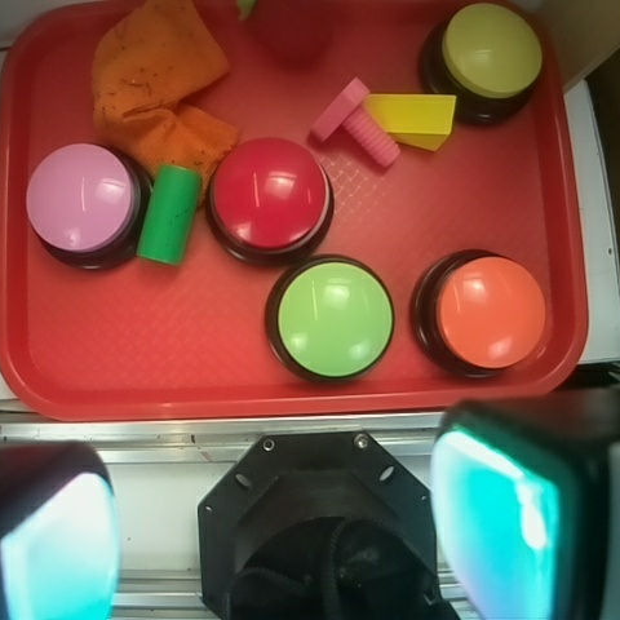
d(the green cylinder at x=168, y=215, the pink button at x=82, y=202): 0.056 metres
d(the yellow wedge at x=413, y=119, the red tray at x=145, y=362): 0.246 metres
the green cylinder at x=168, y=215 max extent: 0.059 metres
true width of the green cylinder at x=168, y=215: 0.028 metres
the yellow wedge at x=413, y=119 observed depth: 0.285 metres
